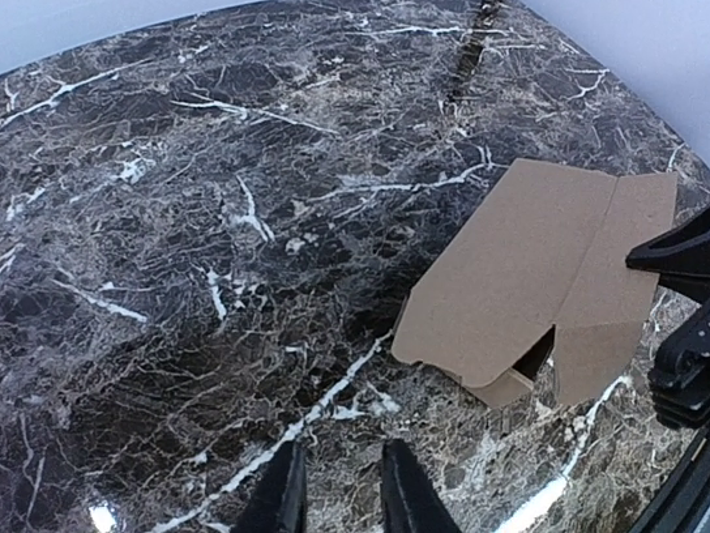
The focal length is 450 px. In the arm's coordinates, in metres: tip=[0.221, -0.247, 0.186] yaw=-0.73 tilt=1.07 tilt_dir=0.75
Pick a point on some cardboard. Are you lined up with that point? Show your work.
Cardboard: at (534, 277)
Going straight down, the gripper lands at: (297, 491)
Offset right in the image ≈ 0.121 m
Offset up in the image ≈ 0.103 m
Image right, in the arm's axes = (cos(yaw), sin(yaw)) = (cos(-0.73), sin(-0.73)) = (0.745, -0.667)
Image up, in the arm's axes = (-sin(yaw), cos(yaw)) = (0.667, 0.745)
Move = offset right × image right + offset up × image up = 0.121 × (0.745, -0.667) + 0.103 × (0.667, 0.745) = (0.159, -0.004) m
New position = tip + move = (0.221, -0.247) + (0.159, -0.004) = (0.380, -0.251) m
Length of the move = √(0.159² + (-0.004)²) = 0.159 m
Lined up (within 0.02 m)? 0.159 ≥ 0.02, so no
